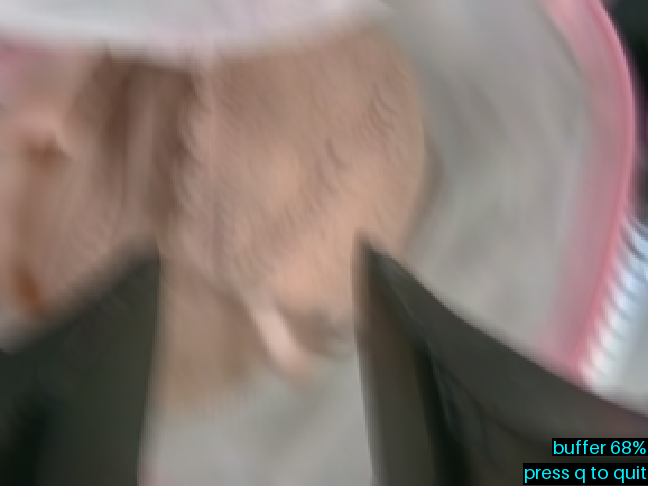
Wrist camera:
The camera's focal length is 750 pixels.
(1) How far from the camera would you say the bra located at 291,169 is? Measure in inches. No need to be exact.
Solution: 7 in
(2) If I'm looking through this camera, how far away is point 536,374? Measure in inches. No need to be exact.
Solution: 4 in
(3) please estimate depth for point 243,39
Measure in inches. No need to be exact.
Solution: 6 in
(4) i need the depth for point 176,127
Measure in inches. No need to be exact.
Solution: 7 in
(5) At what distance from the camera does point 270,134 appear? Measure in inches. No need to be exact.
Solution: 7 in
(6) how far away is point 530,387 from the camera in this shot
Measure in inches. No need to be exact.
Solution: 3 in
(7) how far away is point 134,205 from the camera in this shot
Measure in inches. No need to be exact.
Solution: 7 in
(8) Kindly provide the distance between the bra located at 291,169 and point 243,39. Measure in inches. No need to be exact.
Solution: 2 in
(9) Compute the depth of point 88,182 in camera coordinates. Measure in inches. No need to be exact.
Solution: 7 in
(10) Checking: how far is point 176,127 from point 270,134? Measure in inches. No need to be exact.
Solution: 1 in
